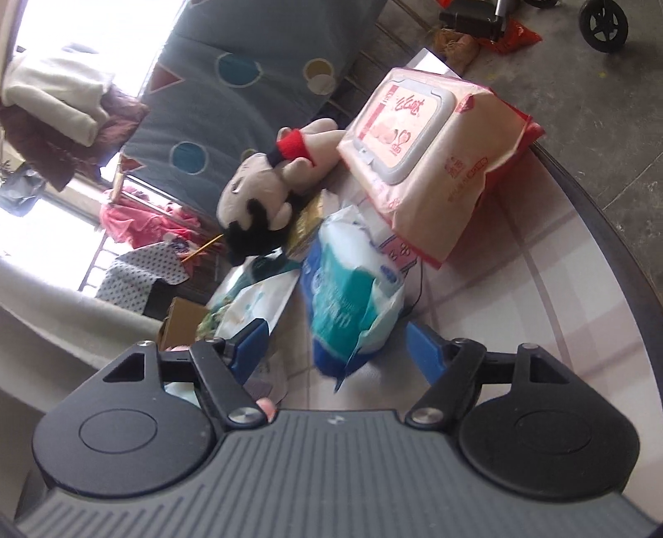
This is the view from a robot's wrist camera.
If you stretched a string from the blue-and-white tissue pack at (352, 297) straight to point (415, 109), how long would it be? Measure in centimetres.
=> about 13.8 cm
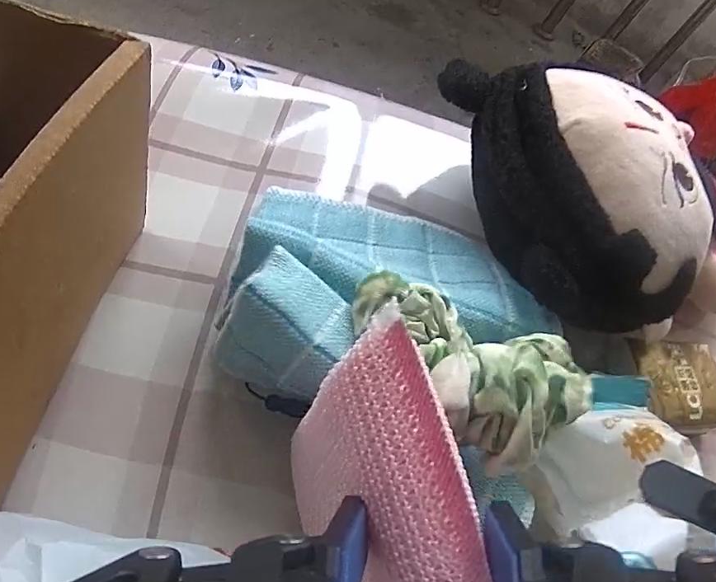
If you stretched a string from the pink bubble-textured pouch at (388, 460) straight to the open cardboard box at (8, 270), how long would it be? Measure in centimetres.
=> about 12.8 cm
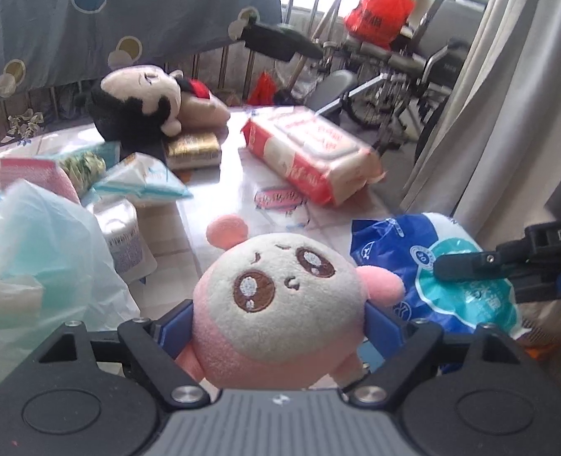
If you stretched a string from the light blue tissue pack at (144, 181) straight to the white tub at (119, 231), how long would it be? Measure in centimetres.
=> about 5.9 cm
